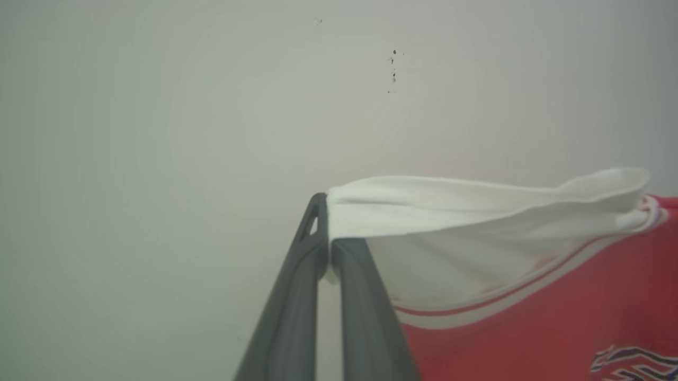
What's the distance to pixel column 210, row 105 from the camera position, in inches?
Around 13.9 inches

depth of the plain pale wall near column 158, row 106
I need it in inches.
Around 13.5 inches

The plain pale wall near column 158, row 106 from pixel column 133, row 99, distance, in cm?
Around 3.3 centimeters

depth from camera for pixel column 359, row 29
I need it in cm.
Around 36.1 centimeters

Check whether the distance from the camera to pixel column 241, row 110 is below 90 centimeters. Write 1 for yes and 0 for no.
1

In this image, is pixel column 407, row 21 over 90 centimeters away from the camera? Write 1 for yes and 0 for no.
0

